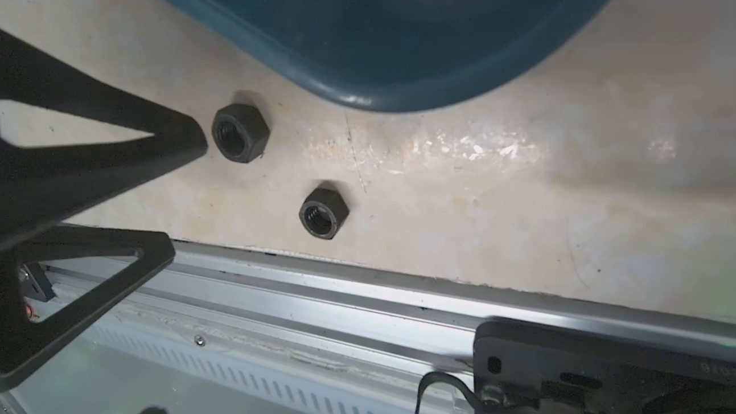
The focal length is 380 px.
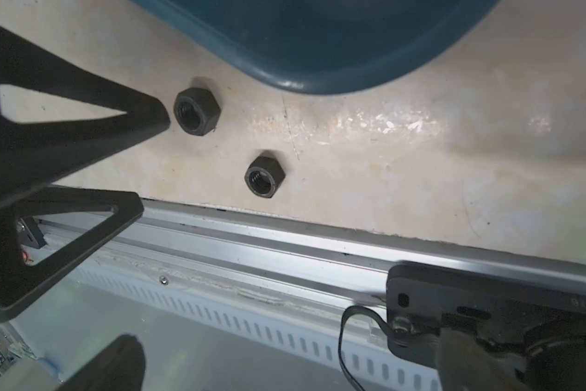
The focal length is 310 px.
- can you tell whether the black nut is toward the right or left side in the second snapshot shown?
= left
